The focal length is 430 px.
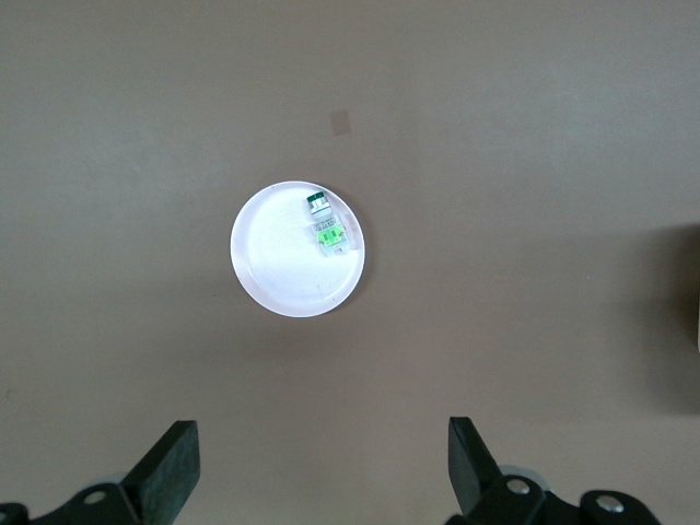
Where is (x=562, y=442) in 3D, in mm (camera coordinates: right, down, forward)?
(293, 245, 589)

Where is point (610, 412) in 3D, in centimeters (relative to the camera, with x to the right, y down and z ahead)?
(35.2, 19.9, 57.4)

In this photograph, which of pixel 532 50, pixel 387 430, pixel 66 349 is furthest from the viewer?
pixel 66 349

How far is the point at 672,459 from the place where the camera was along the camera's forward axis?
57.4cm

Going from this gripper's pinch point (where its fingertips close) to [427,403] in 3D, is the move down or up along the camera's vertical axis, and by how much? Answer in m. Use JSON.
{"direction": "down", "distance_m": 0.131}

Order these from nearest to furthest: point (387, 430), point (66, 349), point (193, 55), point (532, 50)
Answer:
point (532, 50)
point (193, 55)
point (387, 430)
point (66, 349)

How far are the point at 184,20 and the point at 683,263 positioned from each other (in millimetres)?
714

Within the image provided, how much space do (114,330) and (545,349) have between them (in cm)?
63.0

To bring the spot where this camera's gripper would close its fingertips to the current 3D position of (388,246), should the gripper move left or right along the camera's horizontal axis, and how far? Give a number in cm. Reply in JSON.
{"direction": "right", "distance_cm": 5.8}

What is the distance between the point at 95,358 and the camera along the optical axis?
657 millimetres

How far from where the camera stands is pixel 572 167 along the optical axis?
0.53 metres

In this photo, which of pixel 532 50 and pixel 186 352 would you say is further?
pixel 186 352

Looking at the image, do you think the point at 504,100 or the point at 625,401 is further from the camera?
the point at 625,401

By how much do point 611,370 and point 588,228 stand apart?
0.642ft

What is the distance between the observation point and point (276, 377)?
0.62 meters

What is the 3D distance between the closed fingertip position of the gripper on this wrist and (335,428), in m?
0.50

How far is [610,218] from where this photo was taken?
53.1 cm

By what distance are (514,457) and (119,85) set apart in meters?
0.76

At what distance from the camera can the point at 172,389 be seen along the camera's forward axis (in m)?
0.65

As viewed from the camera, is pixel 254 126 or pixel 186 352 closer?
pixel 254 126

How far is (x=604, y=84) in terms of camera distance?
1.659 feet

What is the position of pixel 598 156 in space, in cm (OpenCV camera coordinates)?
(30.4, -13.7, 52.0)

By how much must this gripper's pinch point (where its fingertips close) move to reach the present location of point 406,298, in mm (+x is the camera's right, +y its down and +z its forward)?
(83, -20, 417)

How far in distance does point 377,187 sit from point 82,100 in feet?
1.42

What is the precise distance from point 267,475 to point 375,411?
20.6 cm

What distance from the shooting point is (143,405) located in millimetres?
661

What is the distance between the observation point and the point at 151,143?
23.07 inches
